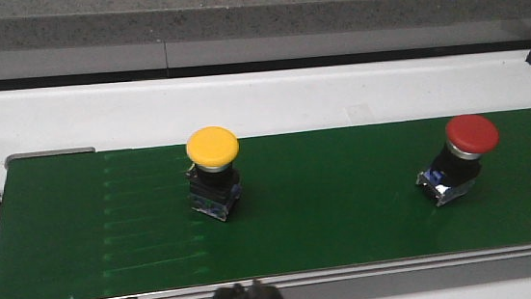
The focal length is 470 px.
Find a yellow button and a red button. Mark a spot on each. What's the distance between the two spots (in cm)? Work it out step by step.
Yellow button: at (213, 144), depth ≈ 34.0 cm
Red button: at (472, 133), depth ≈ 36.1 cm
Difference across the image ≈ 19.6 cm
Depth difference = 36.1 − 34.0 = 2.1 cm
Straight-line distance = √(difference across the image² + depth difference²) = √(19.6² + 2.1²) = 19.7 cm
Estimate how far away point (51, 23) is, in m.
0.51
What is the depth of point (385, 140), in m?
0.45
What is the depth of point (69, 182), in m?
0.41
